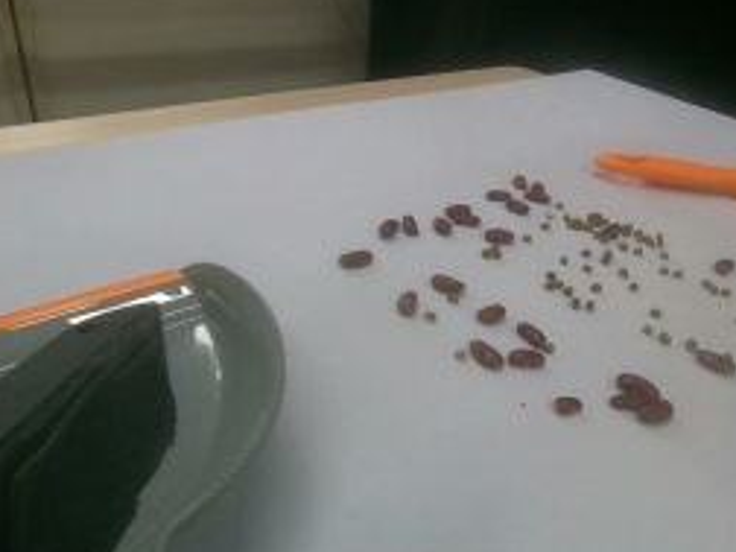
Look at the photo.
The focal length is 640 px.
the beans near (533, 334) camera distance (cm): 26.8
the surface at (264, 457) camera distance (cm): 20.4
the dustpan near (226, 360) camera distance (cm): 23.5
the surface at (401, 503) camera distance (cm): 19.3
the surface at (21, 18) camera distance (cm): 130.8
